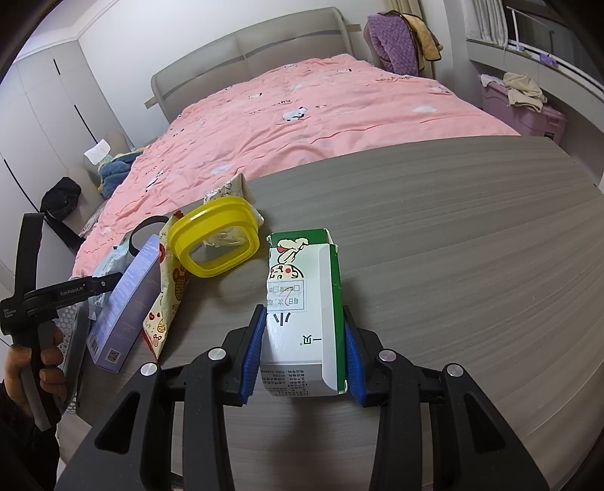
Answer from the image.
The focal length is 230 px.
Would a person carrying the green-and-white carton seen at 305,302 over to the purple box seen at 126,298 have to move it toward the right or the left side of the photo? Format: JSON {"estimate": "left"}
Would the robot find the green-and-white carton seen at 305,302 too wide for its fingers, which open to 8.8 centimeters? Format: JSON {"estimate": false}
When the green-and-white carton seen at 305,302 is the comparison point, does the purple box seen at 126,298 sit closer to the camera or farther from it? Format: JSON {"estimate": "farther"}
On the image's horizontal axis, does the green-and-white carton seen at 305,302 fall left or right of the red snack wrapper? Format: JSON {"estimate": "right"}
